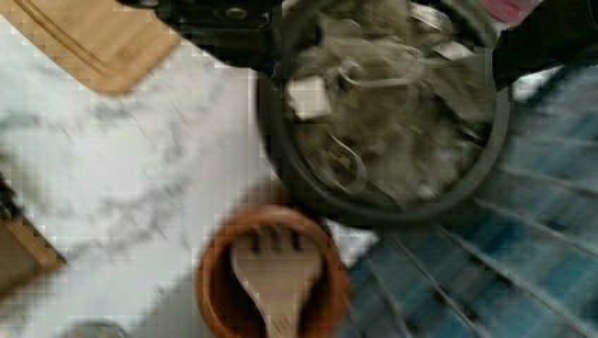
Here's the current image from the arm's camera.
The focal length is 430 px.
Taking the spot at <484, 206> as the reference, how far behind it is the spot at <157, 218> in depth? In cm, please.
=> about 7.7 centimeters
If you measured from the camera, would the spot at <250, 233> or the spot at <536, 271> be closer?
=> the spot at <536, 271>
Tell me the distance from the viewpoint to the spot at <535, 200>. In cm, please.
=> about 28.0 centimeters
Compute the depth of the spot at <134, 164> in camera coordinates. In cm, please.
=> about 39.5 centimeters
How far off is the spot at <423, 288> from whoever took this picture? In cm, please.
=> about 29.8 centimeters
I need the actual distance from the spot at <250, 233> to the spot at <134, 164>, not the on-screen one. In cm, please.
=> about 14.2 centimeters
